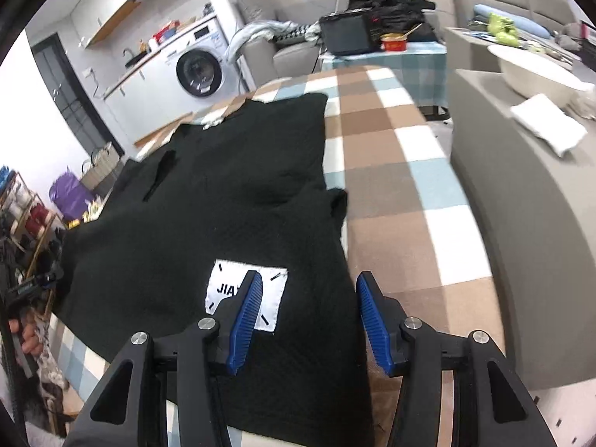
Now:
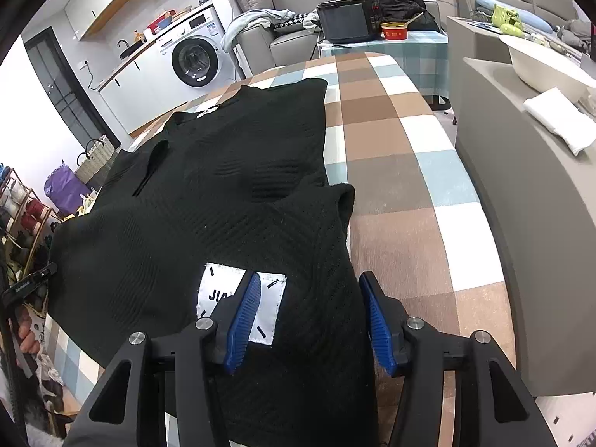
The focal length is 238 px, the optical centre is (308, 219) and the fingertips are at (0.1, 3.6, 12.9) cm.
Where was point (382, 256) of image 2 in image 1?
[375, 255]
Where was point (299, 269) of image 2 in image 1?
[299, 264]
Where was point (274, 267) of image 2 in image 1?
[276, 263]
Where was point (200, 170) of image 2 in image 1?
[207, 178]
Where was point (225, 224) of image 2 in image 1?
[232, 227]
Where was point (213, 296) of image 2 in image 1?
[221, 289]
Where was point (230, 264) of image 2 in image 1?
[237, 260]
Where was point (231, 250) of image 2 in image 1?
[238, 249]
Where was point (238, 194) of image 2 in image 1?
[243, 201]
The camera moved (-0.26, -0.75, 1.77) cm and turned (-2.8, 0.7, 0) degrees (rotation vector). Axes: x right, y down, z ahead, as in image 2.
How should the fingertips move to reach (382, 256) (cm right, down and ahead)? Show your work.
Match in image 1: (375, 255)
Lens distortion: small
Without the rotation = (375, 255) rotated by (2.8, -0.7, 0) degrees = (371, 243)
Disparity in y = 243 - 256 = -13 px
Pixels from centre = 243 - 219 = 24 px
Depth = (focal length * move down - pixels from centre * move ahead) / disparity = (238 * (-0.75) - 24 * 1.77) / (-13) = (-178.5 - 42.48) / (-13) = -220.98 / (-13) = 17.0 cm
Right of the camera: about 5.4 cm
Down from the camera: about 2.8 cm
From the fingertips = (right, down, depth) - fingertips = (5.4, 2.8, 17.0) - (0.1, 3.6, 12.9) = (5.3, -0.8, 4.1) cm
If I closed now, would that point be between the fingertips? no
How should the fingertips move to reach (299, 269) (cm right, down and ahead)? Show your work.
Match in image 1: (299, 264)
Lens distortion: small
Without the rotation = (299, 264) rotated by (2.8, -0.7, 0) degrees = (296, 252)
Disparity in y = 252 - 269 = -17 px
Pixels from centre = 252 - 219 = 33 px
Depth = (focal length * move down - pixels from centre * move ahead) / disparity = (238 * (-0.75) - 33 * 1.77) / (-17) = (-178.5 - 58.41) / (-17) = -236.91 / (-17) = 13.9 cm
Right of the camera = (x - centre x) * depth / focal length = (299 - 308) * 13.9 / 238 = -0.5 cm
Down from the camera = (y - centre y) * depth / focal length = (269 - 219) * 13.9 / 238 = 2.9 cm
From the fingertips = (right, down, depth) - fingertips = (-0.5, 2.9, 13.9) - (0.1, 3.6, 12.9) = (-0.6, -0.7, 1.0) cm
If I closed now, would that point be between the fingertips? maybe
